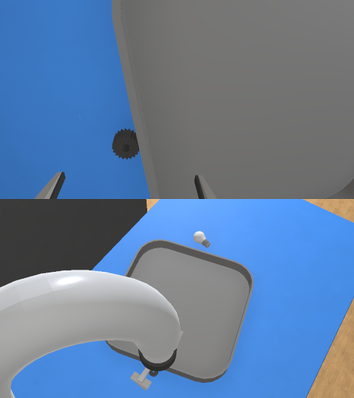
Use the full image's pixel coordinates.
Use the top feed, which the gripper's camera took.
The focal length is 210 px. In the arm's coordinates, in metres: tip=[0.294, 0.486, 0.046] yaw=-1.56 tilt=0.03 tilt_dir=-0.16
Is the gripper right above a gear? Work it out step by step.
Gear: pixel (125, 149)
Going straight down, the gripper lands at: (131, 151)
Error right in the image ≈ -0.003 m
Error up in the image ≈ 0.007 m
Image right, in the arm's axes = (cos(yaw), sin(yaw)) = (cos(-1.56), sin(-1.56)) = (0.011, -1.000)
Image up, in the arm's axes = (-sin(yaw), cos(yaw)) = (1.000, 0.011)
Move = error right × image right + error up × image up = -0.003 × (0.011, -1.000) + 0.007 × (1.000, 0.011) = (0.007, 0.003) m
Goal = tip + move = (0.294, 0.486) + (0.007, 0.003) = (0.301, 0.489) m
Length of the move = √(0.007² + 0.003²) = 0.008 m
Lined up (within 0.02 m)? 0.008 < 0.02, so yes
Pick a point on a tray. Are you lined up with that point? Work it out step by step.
Tray: pixel (260, 89)
Going straight down, the gripper lands at: (131, 151)
Error right in the image ≈ 0.101 m
Error up in the image ≈ 0.057 m
Image right, in the arm's axes = (cos(yaw), sin(yaw)) = (cos(-1.56), sin(-1.56)) = (0.011, -1.000)
Image up, in the arm's axes = (-sin(yaw), cos(yaw)) = (1.000, 0.011)
Move = error right × image right + error up × image up = 0.101 × (0.011, -1.000) + 0.057 × (1.000, 0.011) = (0.058, -0.100) m
Goal = tip + move = (0.294, 0.486) + (0.058, -0.100) = (0.352, 0.386) m
Length of the move = √(0.058² + (-0.100)²) = 0.116 m
Lined up (within 0.02 m)? 0.116 ≥ 0.02, so no
